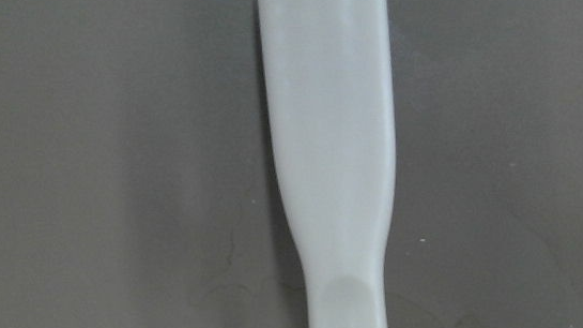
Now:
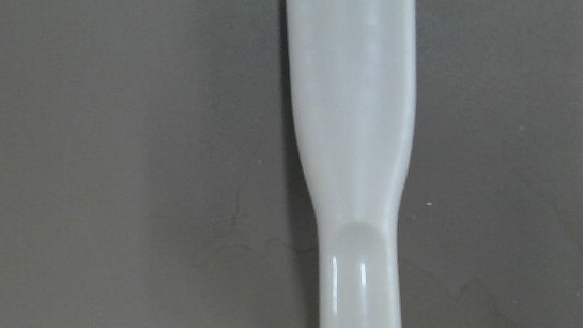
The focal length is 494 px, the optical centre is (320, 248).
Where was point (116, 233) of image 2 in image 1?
[111, 274]
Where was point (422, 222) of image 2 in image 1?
[415, 258]
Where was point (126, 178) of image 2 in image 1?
[120, 220]
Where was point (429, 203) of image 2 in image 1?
[422, 239]
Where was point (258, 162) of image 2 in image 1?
[252, 202]
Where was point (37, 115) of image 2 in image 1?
[30, 158]
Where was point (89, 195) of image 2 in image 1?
[83, 237]
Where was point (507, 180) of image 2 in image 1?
[499, 216]
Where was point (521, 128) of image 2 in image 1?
[512, 164]
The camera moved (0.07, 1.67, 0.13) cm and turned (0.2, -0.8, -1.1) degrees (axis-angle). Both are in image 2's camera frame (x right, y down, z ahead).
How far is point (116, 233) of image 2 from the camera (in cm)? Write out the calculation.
In image 1: (111, 274)
Lens distortion: small
Corrected for the turn = (111, 274) rotated by (-0.2, 0.8, 1.1) degrees = (119, 272)
Disparity in y = 272 - 233 = 39 px
Pixels from centre = 272 - 248 = 24 px
Depth = (focal length * move down - pixels from centre * move ahead) / disparity = (494 * 1.67 - 24 * 0.13) / 39 = (824.98 - 3.12) / 39 = 821.86 / 39 = 21.1 cm
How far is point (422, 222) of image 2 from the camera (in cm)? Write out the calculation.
In image 1: (415, 258)
Lens distortion: small
Corrected for the turn = (415, 258) rotated by (-0.2, 0.8, 1.1) degrees = (422, 262)
Disparity in y = 262 - 222 = 40 px
Pixels from centre = 262 - 248 = 14 px
Depth = (focal length * move down - pixels from centre * move ahead) / disparity = (494 * 1.67 - 14 * 0.13) / 40 = (824.98 - 1.82) / 40 = 823.16 / 40 = 20.6 cm
